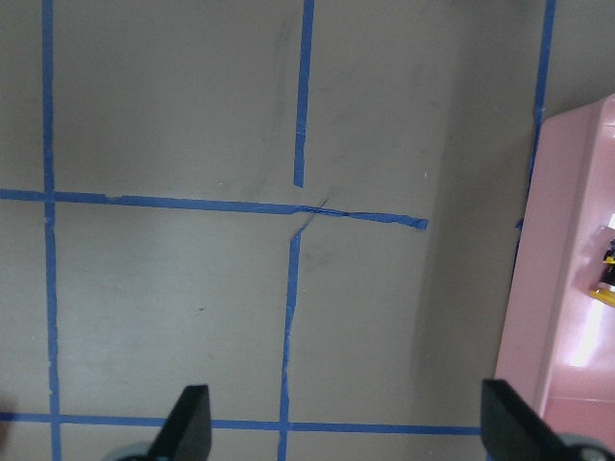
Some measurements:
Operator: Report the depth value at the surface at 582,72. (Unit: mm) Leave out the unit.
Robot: 444
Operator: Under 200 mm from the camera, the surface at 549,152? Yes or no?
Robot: no
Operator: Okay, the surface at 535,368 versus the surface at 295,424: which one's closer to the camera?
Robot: surface at 535,368
